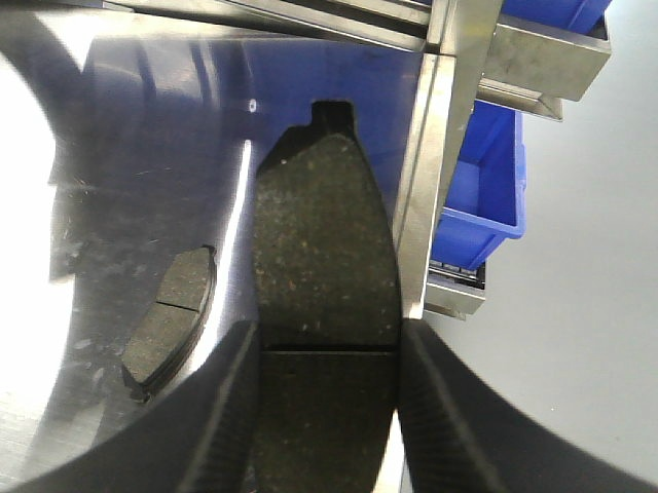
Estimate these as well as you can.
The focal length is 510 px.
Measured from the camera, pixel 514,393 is 1.143 metres away.
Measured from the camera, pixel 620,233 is 1.469 metres away.
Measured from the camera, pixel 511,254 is 1.377 metres away.
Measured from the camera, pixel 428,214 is 0.404 metres away.
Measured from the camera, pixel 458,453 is 0.071 metres away.
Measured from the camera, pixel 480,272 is 1.098 metres away.
